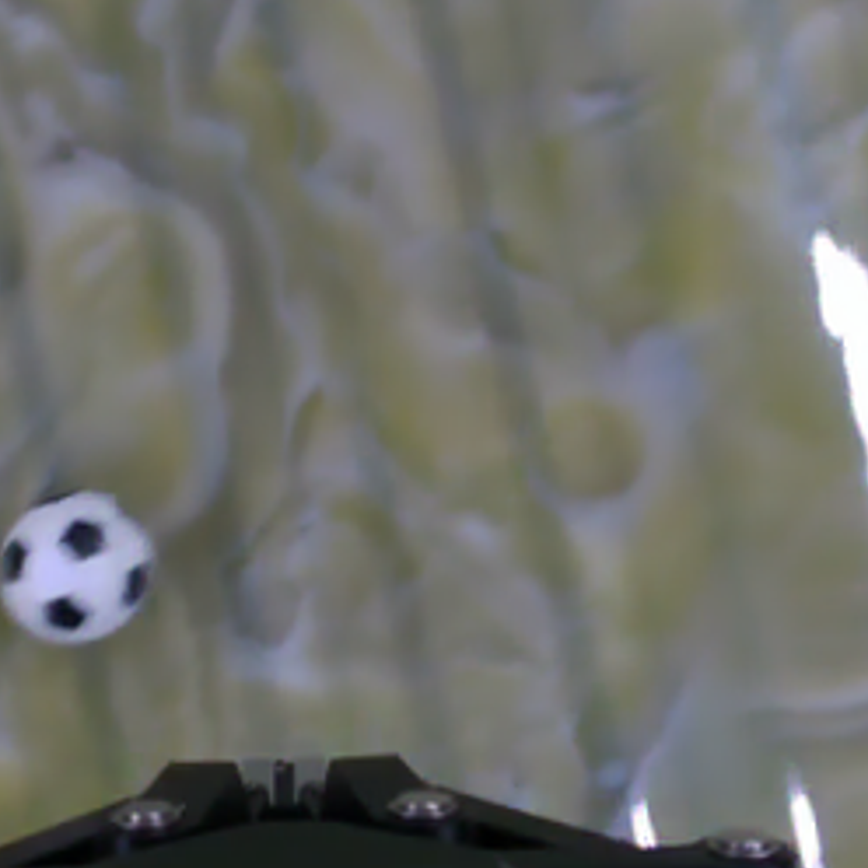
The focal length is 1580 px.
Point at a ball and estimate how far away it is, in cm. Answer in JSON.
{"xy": [78, 547], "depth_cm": 36.8}
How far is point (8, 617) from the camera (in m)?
0.400
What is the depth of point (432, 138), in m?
0.399
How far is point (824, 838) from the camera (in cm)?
38.9
